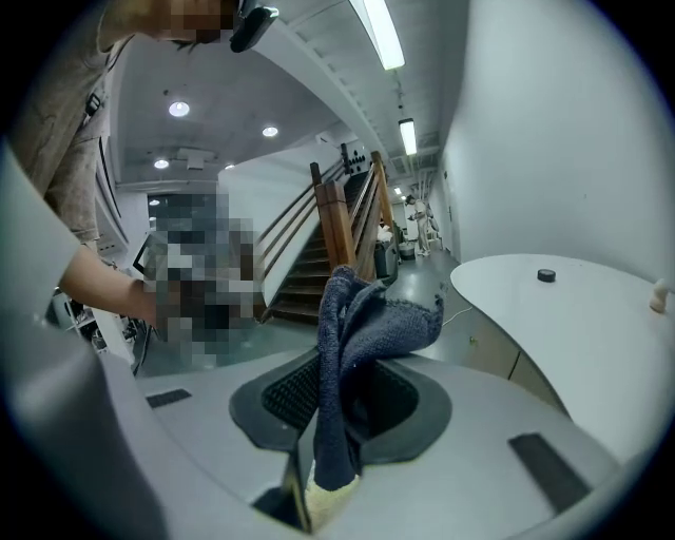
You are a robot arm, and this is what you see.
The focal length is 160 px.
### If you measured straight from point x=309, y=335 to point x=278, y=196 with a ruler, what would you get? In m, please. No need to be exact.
2.2 meters

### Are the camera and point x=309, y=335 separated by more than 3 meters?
no

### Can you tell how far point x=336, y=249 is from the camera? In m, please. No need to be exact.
1.1 meters

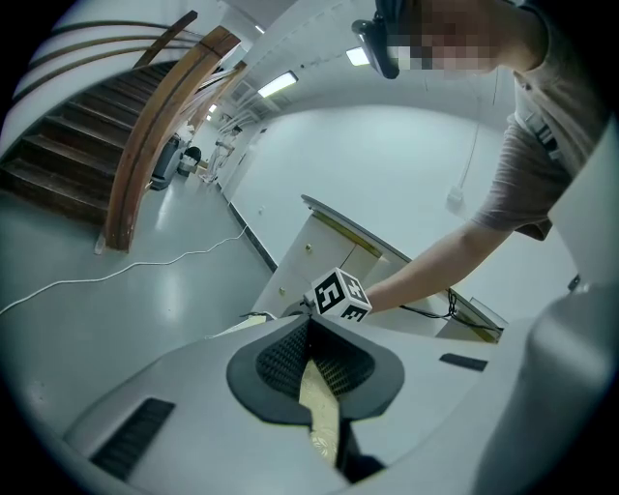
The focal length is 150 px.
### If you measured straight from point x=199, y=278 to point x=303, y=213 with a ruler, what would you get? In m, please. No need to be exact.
1.0 meters

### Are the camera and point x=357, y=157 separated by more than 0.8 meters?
yes

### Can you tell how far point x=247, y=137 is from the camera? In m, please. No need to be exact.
3.3 meters

